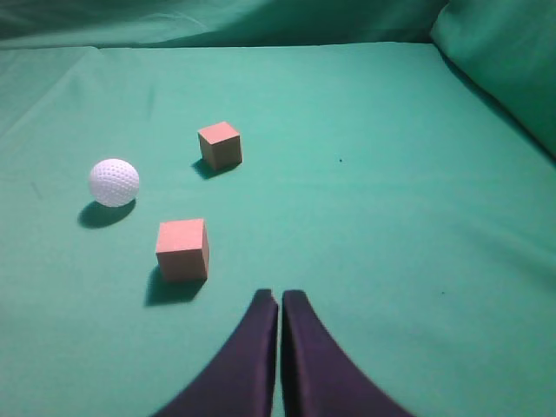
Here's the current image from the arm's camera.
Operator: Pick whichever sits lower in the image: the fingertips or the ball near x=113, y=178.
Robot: the fingertips
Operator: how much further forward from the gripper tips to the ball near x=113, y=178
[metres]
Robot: 0.215
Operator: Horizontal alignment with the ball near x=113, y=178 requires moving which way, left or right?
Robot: left
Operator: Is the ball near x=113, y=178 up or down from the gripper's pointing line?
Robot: down
